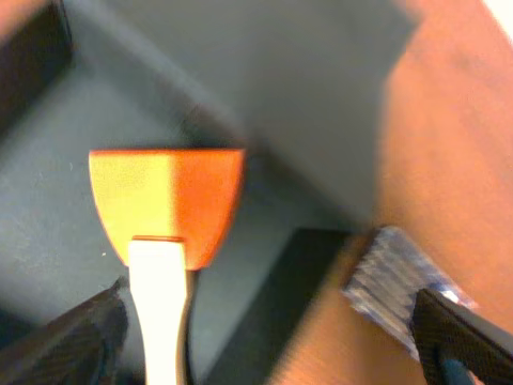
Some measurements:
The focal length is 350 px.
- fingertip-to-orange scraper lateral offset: 62 mm to the left.
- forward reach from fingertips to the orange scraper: 123 mm.
